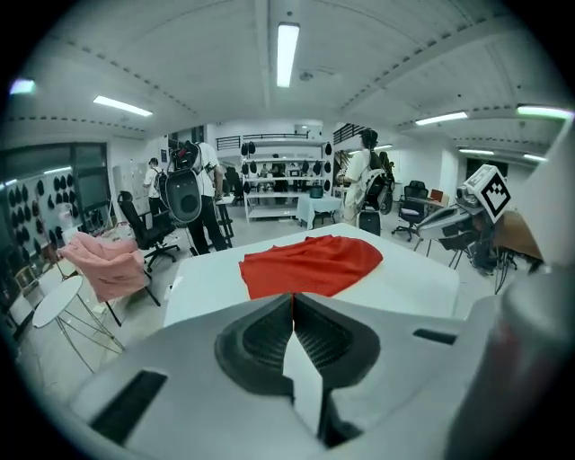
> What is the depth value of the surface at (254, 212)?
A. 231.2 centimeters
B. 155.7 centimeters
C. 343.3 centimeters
C
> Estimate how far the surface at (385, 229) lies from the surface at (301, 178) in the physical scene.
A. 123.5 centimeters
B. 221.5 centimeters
B
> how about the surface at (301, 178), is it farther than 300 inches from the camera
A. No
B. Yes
A
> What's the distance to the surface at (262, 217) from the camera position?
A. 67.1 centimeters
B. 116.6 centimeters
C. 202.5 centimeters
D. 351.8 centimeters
D
